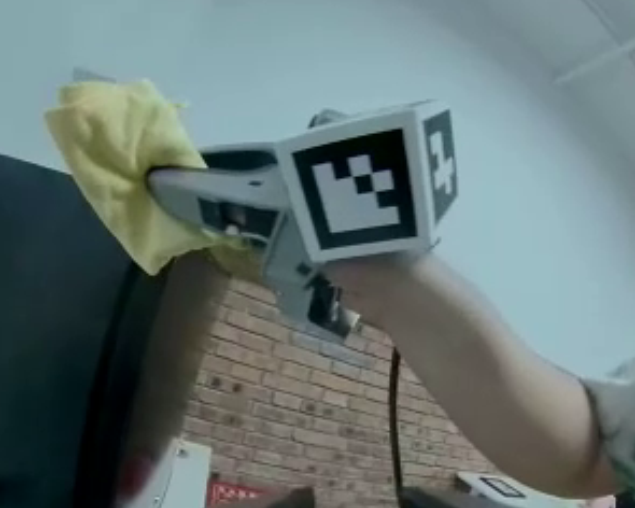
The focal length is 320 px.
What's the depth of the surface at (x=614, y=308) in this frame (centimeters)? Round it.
163 cm, roughly.
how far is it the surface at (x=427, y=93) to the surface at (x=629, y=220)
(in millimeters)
Looks like 1906 mm.
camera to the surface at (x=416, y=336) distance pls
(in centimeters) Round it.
I'd estimate 20 cm.
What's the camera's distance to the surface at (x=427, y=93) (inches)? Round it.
I'd estimate 53 in.
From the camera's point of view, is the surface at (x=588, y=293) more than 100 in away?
no
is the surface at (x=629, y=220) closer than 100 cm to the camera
no
